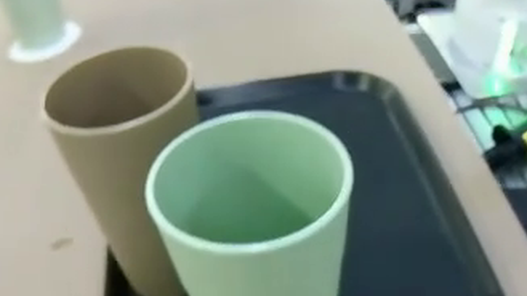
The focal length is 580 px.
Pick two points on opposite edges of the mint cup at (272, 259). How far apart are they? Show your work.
True span ~ 7.6 cm
Opposite edges: (165, 246), (340, 268)
Span in the image = sqrt((340 - 165)**2 + (268 - 246)**2) = 176 px
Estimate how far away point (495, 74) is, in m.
0.748
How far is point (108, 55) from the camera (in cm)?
33.5
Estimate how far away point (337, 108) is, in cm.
52.8
